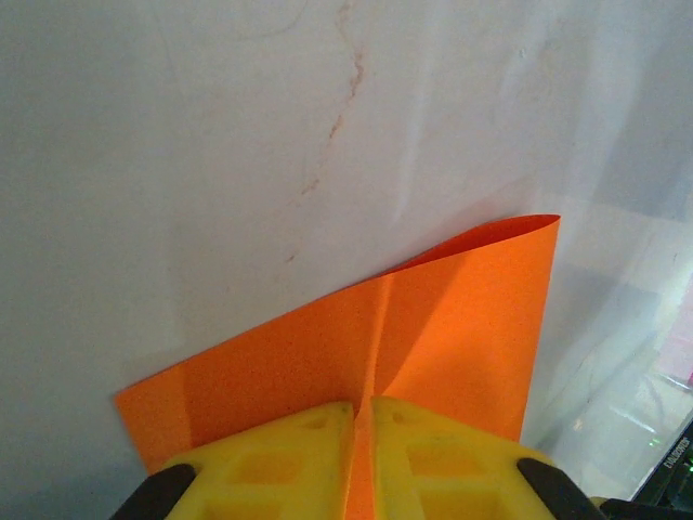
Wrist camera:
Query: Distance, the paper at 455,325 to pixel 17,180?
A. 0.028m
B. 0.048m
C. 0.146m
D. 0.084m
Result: D
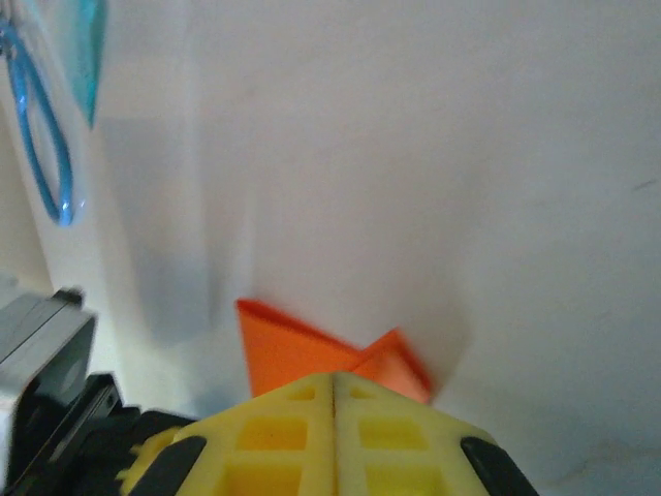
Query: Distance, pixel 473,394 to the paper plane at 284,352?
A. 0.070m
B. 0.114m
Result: A
